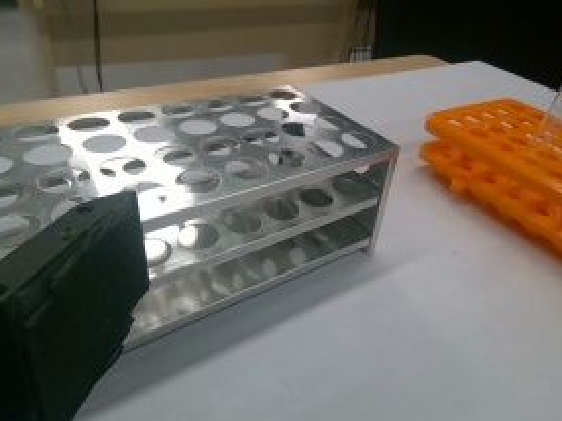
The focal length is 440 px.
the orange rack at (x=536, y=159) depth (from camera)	29 cm
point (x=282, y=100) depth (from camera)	27 cm
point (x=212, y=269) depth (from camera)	21 cm
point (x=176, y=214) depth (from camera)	17 cm
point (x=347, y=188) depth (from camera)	24 cm
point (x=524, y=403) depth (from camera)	20 cm
